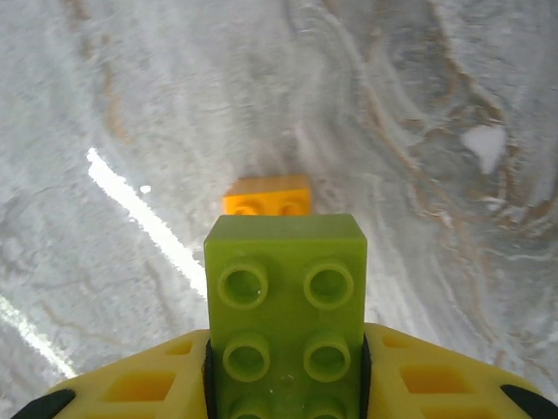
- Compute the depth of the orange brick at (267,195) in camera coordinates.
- ~138 millimeters
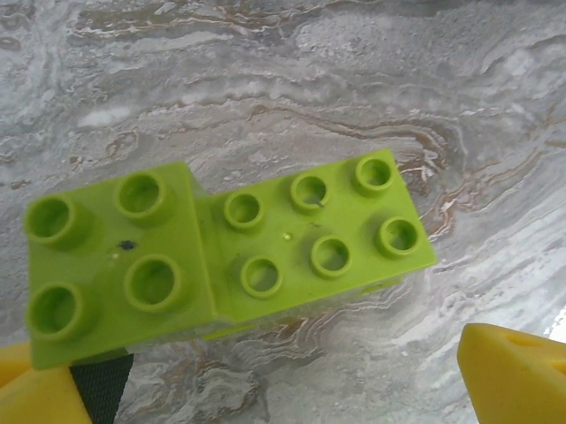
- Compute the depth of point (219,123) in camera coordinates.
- ~217 millimeters
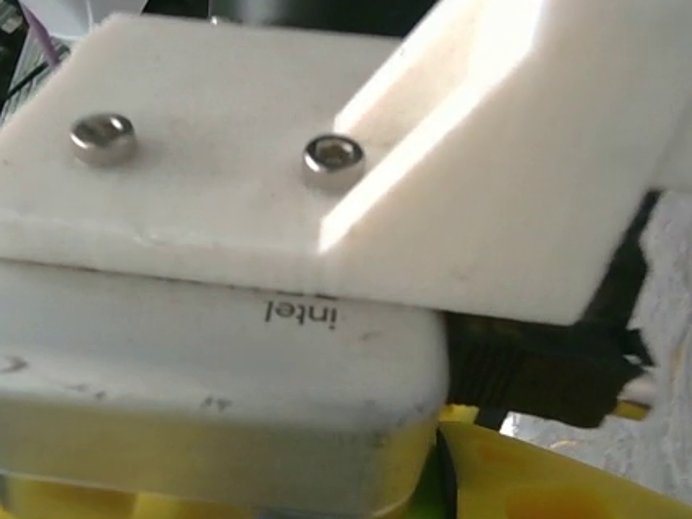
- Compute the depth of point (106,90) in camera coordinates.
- ~61 millimeters
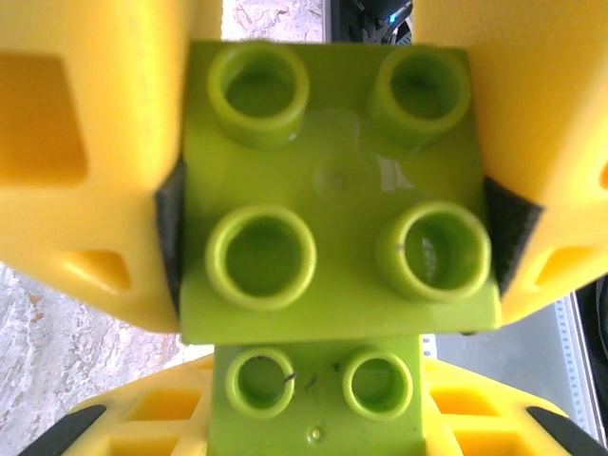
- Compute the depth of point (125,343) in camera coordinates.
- ~174 millimeters
